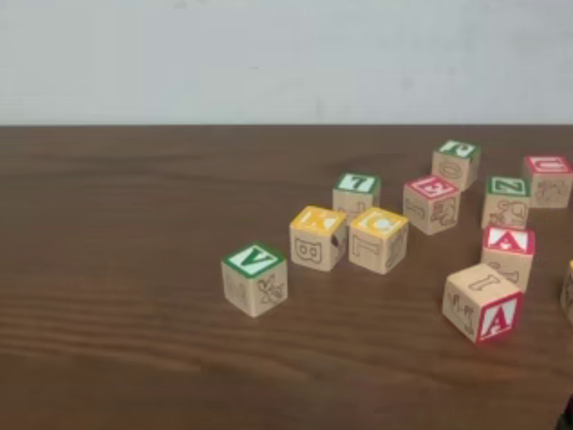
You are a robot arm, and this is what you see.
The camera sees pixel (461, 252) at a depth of 41.6 centimeters.
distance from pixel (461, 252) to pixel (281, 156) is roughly 20.9 centimeters
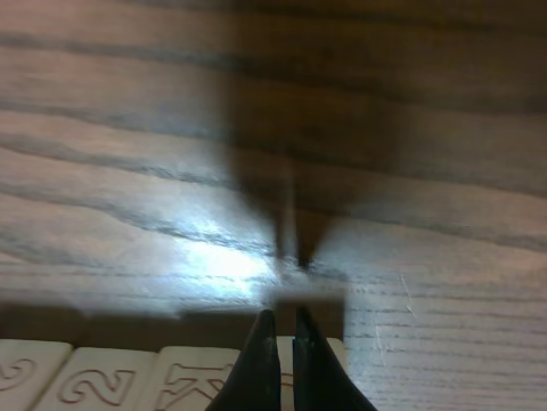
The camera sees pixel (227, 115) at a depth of 9.1 centimeters.
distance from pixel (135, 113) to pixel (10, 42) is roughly 3.2 centimeters
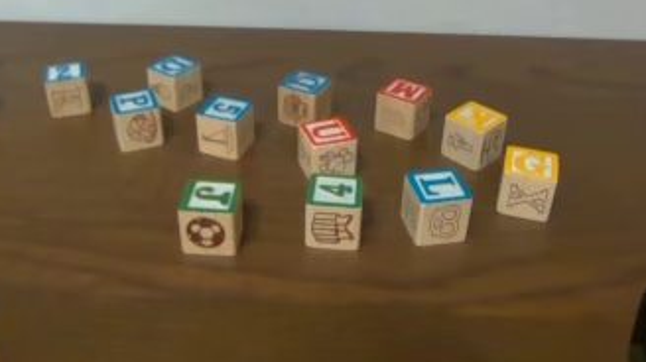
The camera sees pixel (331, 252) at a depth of 36.2 centimeters.
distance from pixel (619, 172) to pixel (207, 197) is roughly 27.5 centimeters
